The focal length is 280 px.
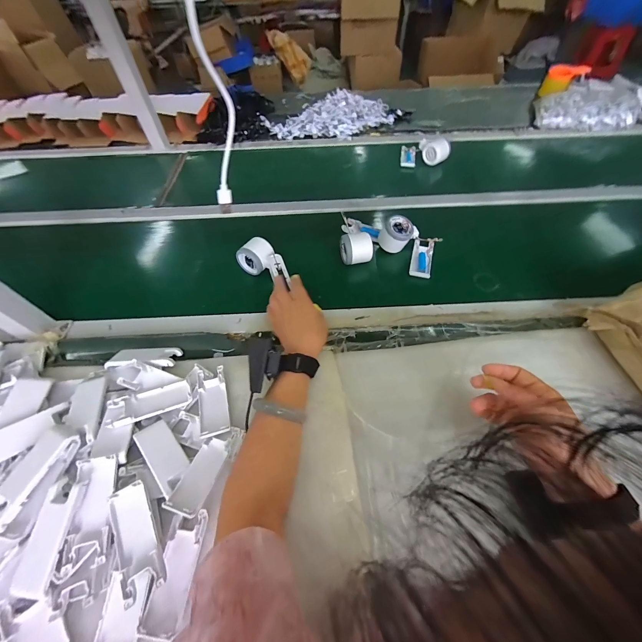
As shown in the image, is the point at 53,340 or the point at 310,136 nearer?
the point at 53,340

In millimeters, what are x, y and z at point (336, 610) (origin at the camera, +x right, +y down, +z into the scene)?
(9, 172, 168)

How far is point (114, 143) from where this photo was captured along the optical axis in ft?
3.00

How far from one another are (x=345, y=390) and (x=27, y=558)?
387mm

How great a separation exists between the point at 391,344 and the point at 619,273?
0.62 m

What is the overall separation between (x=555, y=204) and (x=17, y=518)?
1107 millimetres

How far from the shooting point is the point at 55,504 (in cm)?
31.1

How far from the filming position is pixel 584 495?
0.889 feet

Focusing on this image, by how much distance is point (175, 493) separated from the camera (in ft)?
1.06

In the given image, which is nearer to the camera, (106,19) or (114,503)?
(114,503)

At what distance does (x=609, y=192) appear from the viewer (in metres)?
0.98

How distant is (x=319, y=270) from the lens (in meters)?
0.62

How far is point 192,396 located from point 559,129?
1271mm

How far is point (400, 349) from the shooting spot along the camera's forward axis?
463mm

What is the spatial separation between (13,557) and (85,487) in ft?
0.26

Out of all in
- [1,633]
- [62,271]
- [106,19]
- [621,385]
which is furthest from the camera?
[106,19]

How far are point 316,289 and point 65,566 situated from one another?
0.53m

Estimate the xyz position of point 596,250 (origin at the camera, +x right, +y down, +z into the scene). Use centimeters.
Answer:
(65.9, -16.9, 67.8)

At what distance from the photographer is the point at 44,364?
44.9cm

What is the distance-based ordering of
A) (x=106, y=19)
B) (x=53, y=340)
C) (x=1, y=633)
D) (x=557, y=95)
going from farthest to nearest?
1. (x=557, y=95)
2. (x=106, y=19)
3. (x=53, y=340)
4. (x=1, y=633)

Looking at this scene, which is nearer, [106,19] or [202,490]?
[202,490]

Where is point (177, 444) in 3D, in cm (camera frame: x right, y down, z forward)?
(-18.6, 16.0, 36.8)

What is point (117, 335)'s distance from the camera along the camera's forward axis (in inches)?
19.22
